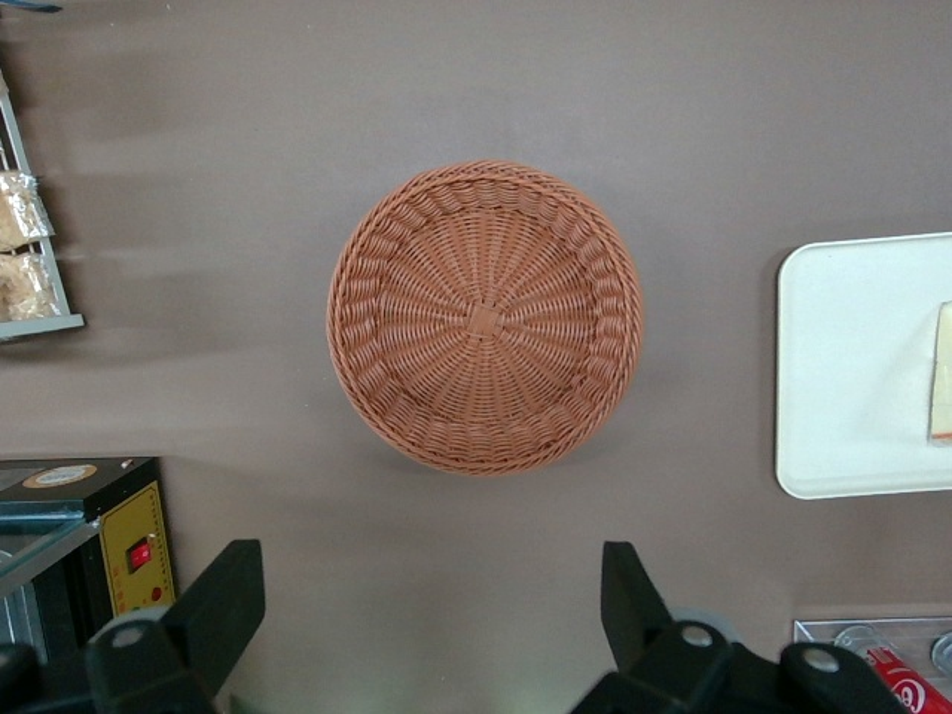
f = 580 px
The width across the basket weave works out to 292 millimeters.
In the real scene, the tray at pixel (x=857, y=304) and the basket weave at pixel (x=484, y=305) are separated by 373 millimeters, point to point.
